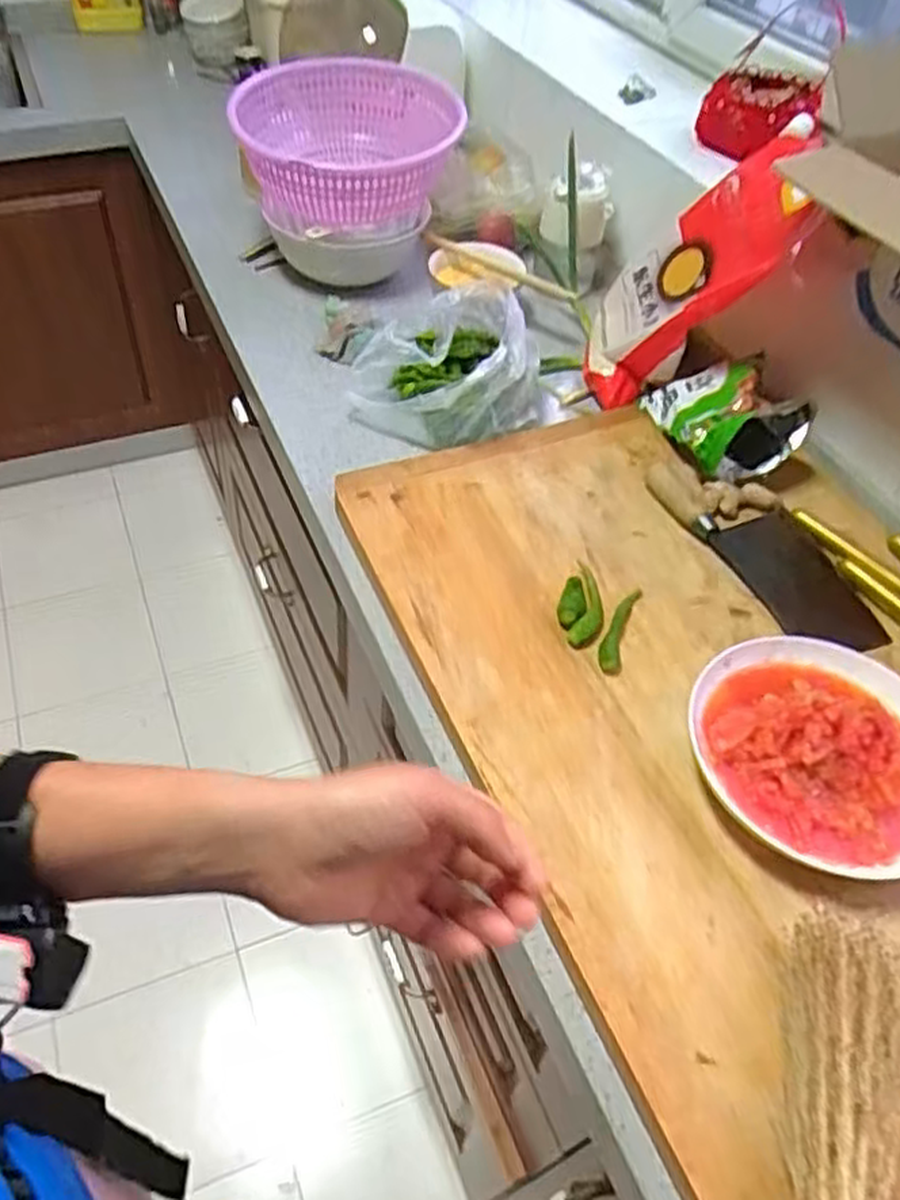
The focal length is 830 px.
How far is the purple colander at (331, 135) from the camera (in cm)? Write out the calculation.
Edge pixels: (229, 125), (466, 125)
Real span ≈ 34.1 cm
Span in pixels = 466 - 229 = 237 px
Depth = focal length * real span / span in pixels = 830 * 34.1 / 237 = 119.4 cm
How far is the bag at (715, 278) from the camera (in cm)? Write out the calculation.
Edge pixels: (821, 142), (583, 381)
Real span ≈ 39.3 cm
Span in pixels = sqrt((821 - 583)^2 + (381 - 142)^2) = 337 px
Depth = focal length * real span / span in pixels = 830 * 39.3 / 337 = 96.8 cm
